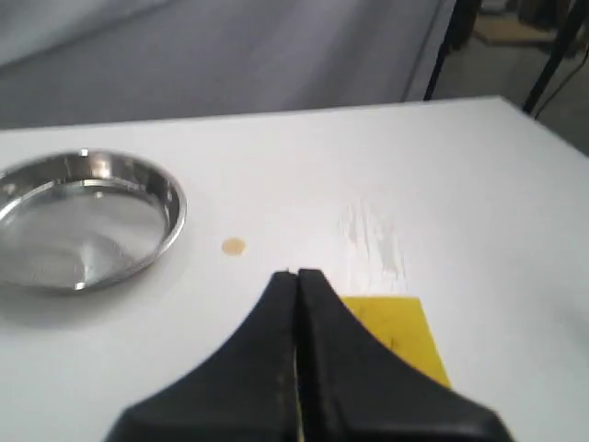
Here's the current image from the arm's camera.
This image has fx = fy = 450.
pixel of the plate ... (171, 198)
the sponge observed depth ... 40.8 centimeters
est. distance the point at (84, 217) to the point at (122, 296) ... 13.3 centimeters
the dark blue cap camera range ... not in view
